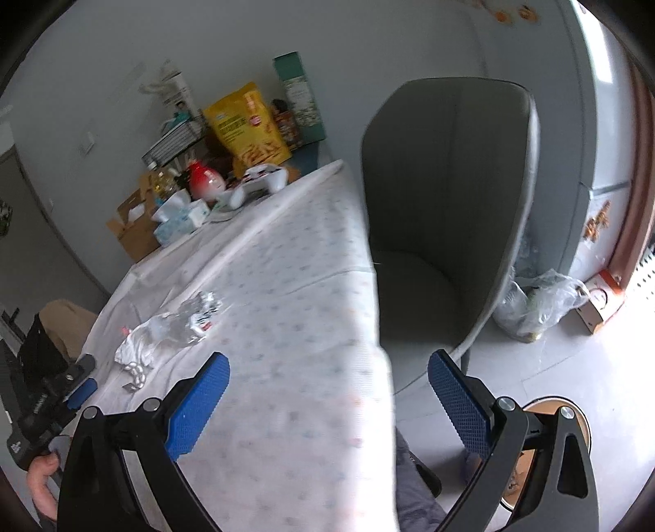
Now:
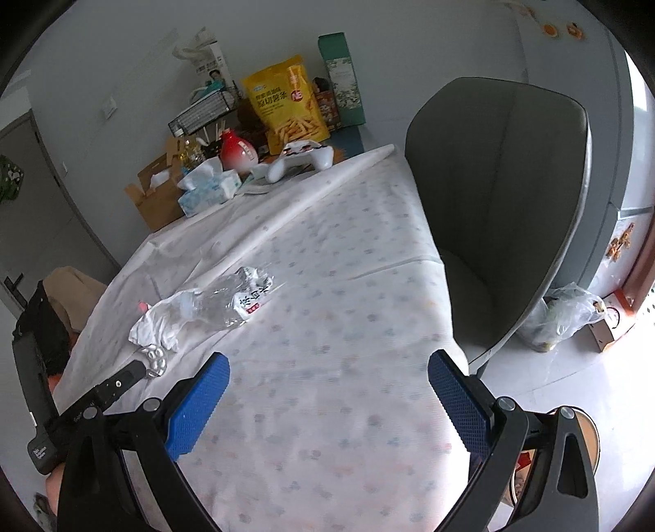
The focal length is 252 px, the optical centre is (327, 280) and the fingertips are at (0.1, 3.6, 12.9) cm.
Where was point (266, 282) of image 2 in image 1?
[216, 304]
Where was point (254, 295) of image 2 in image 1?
[206, 315]
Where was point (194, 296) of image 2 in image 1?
[162, 319]
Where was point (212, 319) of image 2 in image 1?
[178, 338]
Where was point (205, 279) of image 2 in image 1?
[174, 304]
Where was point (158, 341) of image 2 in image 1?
[138, 359]
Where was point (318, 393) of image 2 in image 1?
[252, 393]
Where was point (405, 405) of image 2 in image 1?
[318, 403]
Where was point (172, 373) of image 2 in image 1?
[150, 385]
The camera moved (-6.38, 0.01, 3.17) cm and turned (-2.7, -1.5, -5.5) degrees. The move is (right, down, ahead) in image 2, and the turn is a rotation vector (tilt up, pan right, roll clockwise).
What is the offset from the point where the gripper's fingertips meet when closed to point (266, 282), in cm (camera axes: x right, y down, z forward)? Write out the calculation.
In image 1: (216, 304)
Lens distortion: too large to triangulate
Depth ≈ 24.9 cm
Right of the camera ≈ -6.2 cm
Down from the camera ≈ 0.2 cm
Offset = (right, down, depth) - fingertips = (-6.2, 0.2, 24.9) - (0.1, 3.6, 12.9) = (-6.3, -3.4, 12.0) cm
Between the fingers? no
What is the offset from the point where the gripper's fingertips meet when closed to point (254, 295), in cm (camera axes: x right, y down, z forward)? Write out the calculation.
In image 1: (206, 315)
Lens distortion: too large to triangulate
Depth ≈ 23.9 cm
Right of the camera ≈ -7.2 cm
Down from the camera ≈ 1.4 cm
Offset = (right, down, depth) - fingertips = (-7.2, 1.4, 23.9) - (0.1, 3.6, 12.9) = (-7.3, -2.2, 11.0) cm
Between the fingers? no
